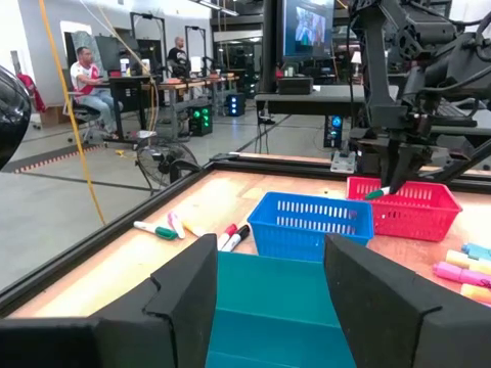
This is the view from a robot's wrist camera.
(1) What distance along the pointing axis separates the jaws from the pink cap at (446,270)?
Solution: 238mm in the pointing direction.
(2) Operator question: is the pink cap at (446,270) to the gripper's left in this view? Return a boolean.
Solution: False
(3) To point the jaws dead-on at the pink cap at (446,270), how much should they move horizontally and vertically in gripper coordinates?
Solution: You'd move 238mm right and 171mm down.
